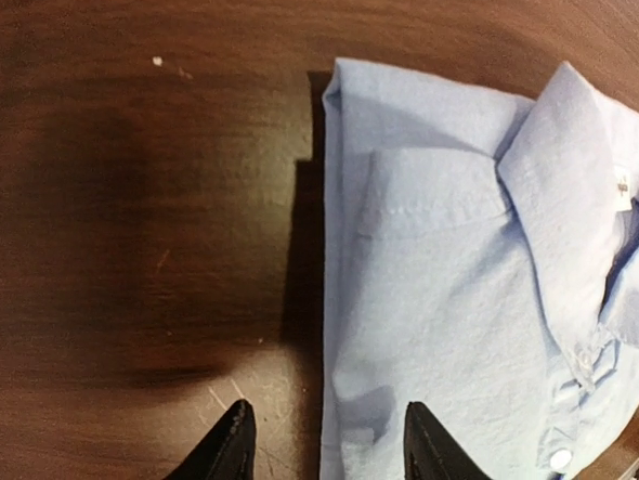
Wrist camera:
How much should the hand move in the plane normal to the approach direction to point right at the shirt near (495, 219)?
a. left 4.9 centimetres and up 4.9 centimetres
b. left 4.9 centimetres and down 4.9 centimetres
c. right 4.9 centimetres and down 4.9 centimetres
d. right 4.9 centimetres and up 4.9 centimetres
d
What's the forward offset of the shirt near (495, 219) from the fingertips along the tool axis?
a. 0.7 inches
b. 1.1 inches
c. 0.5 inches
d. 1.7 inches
b
